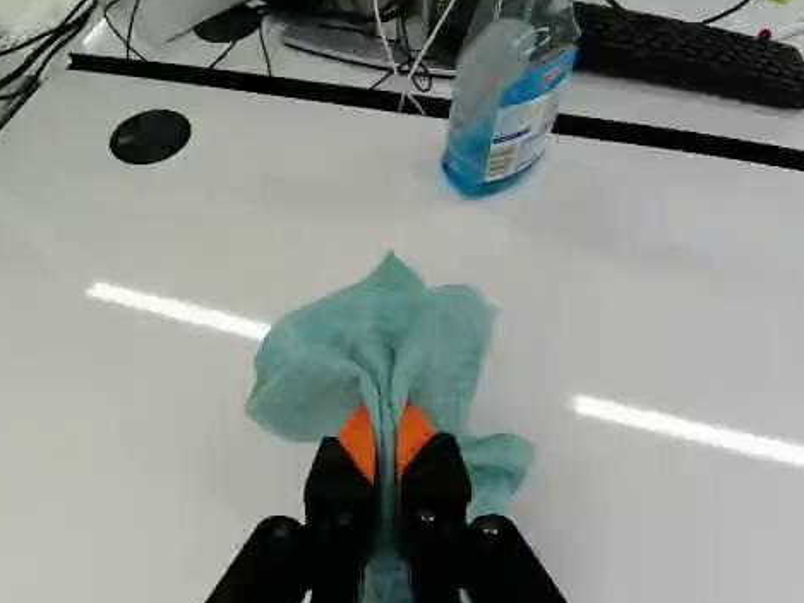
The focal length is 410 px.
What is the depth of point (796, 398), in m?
0.304
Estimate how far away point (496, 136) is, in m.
0.335
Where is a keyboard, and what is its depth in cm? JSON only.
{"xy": [693, 55], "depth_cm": 43.2}
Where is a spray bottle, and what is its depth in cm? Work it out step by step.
Location: (513, 81)
Edge pixels: (463, 41), (567, 76)
Apparent size = sqrt((567 - 463)**2 + (76 - 41)**2) = 110 px
Real size ~ 8.7 cm
Distance = focal length * real size / apparent size = 410 * 8.7 / 110 = 32.4 cm
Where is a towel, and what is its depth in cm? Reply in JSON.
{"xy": [393, 340], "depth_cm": 18.3}
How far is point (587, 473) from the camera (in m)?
0.284
